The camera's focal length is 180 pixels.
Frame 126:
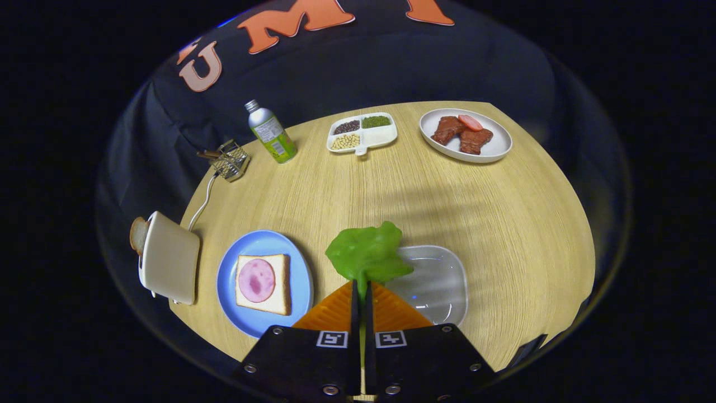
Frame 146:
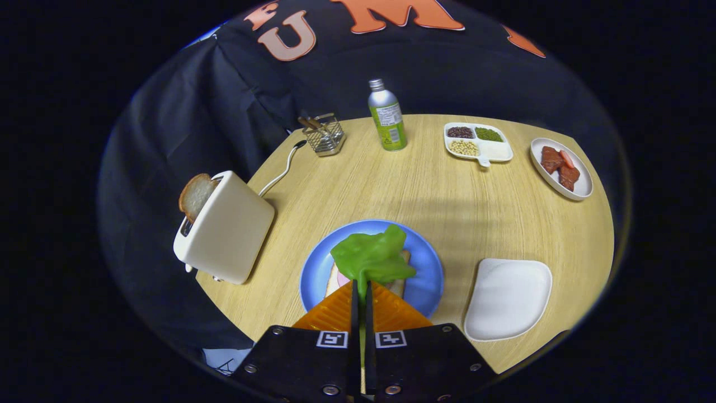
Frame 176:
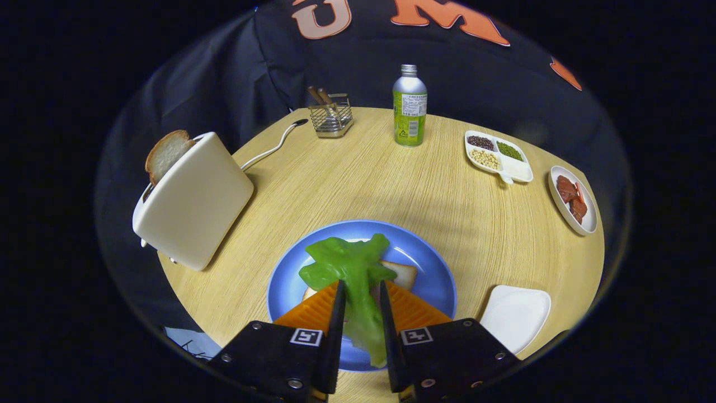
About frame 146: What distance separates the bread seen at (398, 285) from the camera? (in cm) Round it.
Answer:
That's 20 cm.
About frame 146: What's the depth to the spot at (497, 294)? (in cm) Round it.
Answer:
Its depth is about 17 cm.
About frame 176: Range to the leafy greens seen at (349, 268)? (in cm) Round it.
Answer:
The leafy greens seen at (349, 268) sits about 15 cm away.
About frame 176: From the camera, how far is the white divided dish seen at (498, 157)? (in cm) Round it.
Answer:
The depth is 29 cm.
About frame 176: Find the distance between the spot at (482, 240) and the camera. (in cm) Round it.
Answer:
Somewhere near 21 cm.
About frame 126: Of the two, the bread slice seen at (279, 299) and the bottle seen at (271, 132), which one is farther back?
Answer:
My answer is the bottle.
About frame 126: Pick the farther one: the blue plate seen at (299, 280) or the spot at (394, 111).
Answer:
Looks like the spot at (394, 111).
